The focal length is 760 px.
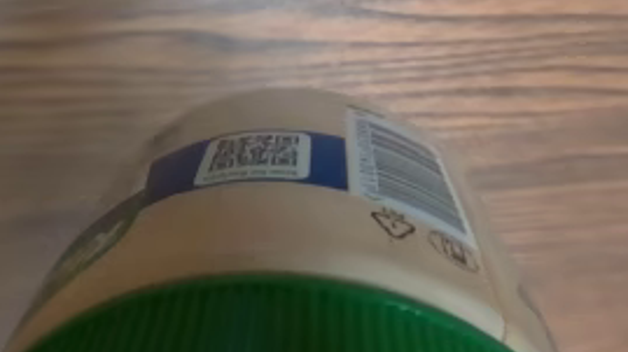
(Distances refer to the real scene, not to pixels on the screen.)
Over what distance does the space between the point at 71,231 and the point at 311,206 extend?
0.807 ft

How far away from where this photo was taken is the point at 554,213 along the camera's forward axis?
1.133 feet

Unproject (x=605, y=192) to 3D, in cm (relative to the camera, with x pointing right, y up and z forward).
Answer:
(13.0, -0.7, 34.8)

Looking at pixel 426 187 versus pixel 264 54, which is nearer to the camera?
pixel 426 187

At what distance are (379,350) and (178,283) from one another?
1.9 cm

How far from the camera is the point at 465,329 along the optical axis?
7.2cm

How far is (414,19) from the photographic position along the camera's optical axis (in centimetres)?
30.8

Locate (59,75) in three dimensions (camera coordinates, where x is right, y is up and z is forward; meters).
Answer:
(-0.099, 0.039, 0.286)

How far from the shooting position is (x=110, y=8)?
28.3 cm

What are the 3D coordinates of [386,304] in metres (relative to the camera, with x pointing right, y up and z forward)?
(0.006, -0.011, 0.069)

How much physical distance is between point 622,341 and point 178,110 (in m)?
0.24

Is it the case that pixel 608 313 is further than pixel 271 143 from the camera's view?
Yes

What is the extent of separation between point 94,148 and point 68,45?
0.04 m

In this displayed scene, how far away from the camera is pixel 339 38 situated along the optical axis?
0.999 ft

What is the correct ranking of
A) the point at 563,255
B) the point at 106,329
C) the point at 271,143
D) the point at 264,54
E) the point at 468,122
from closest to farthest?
1. the point at 106,329
2. the point at 271,143
3. the point at 264,54
4. the point at 468,122
5. the point at 563,255

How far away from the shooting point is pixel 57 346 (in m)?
0.07

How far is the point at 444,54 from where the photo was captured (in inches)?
12.41

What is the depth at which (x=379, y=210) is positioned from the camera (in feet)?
0.27

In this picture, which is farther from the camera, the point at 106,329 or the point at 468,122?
the point at 468,122

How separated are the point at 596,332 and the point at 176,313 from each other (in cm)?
33.8

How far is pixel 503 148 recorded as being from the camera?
1.089 feet

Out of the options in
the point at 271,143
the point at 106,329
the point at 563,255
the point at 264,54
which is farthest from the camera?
the point at 563,255

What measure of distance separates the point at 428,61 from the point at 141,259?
25.4 cm
